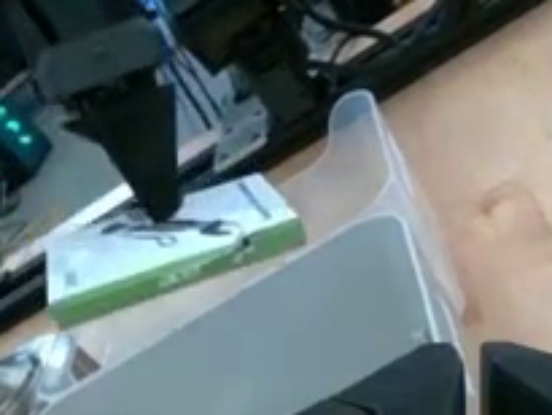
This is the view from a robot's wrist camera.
How far does pixel (351, 251) lie from the point of view of this shot, in millimetres? Reply in plain English.

From where the picture was taken, pixel (351, 251) is about 345mm away.

How far does pixel (494, 20) lie from the point of view of this shot, in millimetres? Reply in plain English.

From where the picture was taken, pixel (494, 20) is about 630mm away.

How far does pixel (526, 152) lie from the point of view of this shot, in millimetres? Reply in plain English.

From where the picture was taken, pixel (526, 152) is about 473mm away.

How far does pixel (534, 136) lie from the point of view of this shot, in millimetres? Reply in plain English.

From where the picture was taken, pixel (534, 136) is about 480mm away.

How far does pixel (214, 176) lie from the point of view of this shot, in millimetres? Reply in plain English.

From where the picture was taken, pixel (214, 176) is about 695mm away.

How far does pixel (28, 400) lie from the point of view of this shot, in millimetres? Reply in plain English.

From where the picture was taken, pixel (28, 400) is about 551mm away.

What's the distance to pixel (133, 149) from the camera position, in millimetres? Reply in plain English.

Pixel (133, 149) sits 450mm from the camera.

Distance of pixel (494, 20) relative to pixel (28, 400), in millimetres? Reply in plain English.

Pixel (28, 400) and pixel (494, 20) are 410mm apart.

